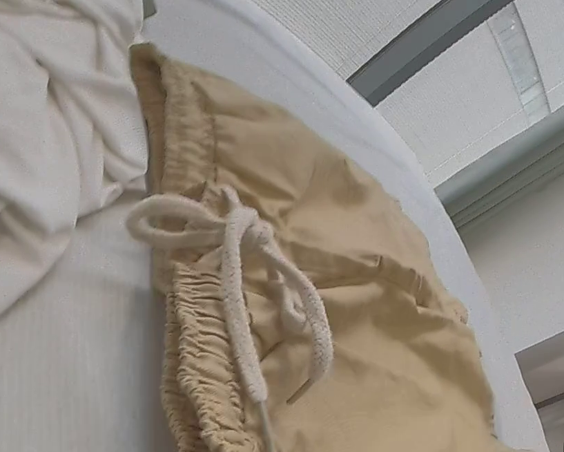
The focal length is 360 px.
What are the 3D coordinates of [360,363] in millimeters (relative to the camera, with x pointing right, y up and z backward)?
(52, -84, -213)

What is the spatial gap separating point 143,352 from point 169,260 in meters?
0.04

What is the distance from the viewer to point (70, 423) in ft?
0.28

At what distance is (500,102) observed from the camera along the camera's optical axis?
5.136 ft

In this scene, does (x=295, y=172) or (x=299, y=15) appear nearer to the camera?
(x=295, y=172)

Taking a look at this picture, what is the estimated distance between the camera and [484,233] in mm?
1915

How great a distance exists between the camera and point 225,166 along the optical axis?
0.19 m

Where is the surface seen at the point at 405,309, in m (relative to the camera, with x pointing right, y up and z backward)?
(0.101, -0.064, -0.279)

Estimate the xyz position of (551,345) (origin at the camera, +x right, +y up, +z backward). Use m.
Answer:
(1.537, -0.556, -1.685)

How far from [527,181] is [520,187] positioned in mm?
46

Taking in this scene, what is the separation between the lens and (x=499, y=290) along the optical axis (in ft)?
5.90

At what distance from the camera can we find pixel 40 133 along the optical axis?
0.12 m

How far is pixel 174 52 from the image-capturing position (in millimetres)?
322

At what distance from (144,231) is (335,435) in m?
0.14

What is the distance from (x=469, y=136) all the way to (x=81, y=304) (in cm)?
190.8

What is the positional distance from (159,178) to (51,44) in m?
0.08

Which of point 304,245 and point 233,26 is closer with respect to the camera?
point 304,245

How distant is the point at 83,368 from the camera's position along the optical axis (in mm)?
102

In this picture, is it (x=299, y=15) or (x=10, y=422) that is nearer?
(x=10, y=422)

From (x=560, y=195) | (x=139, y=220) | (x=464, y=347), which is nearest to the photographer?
(x=139, y=220)

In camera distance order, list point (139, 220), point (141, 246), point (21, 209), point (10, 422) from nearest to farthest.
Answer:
1. point (10, 422)
2. point (21, 209)
3. point (139, 220)
4. point (141, 246)

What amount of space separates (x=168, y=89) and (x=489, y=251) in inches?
81.78

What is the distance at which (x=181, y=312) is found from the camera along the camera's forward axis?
0.11m
